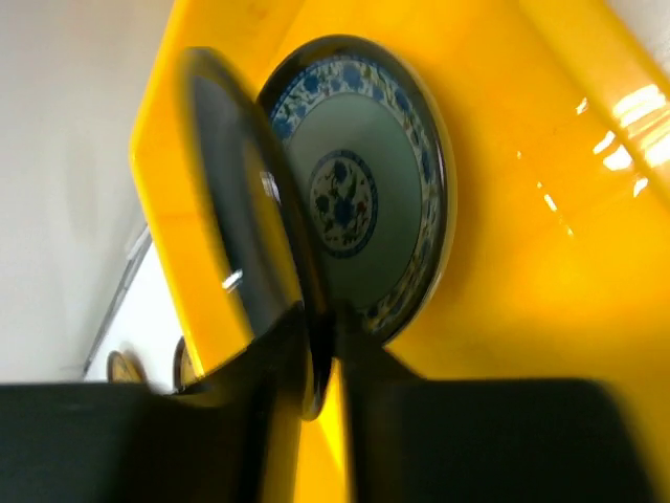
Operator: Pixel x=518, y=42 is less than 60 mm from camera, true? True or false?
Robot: false
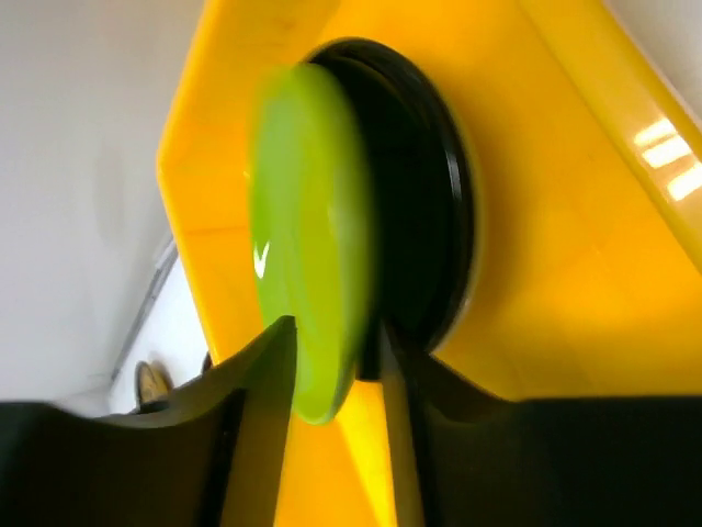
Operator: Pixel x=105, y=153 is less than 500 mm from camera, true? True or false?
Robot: true
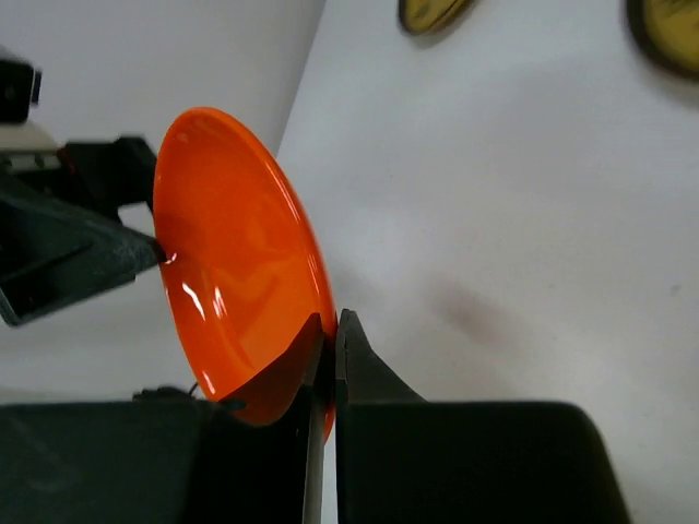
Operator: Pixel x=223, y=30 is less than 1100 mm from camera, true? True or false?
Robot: true
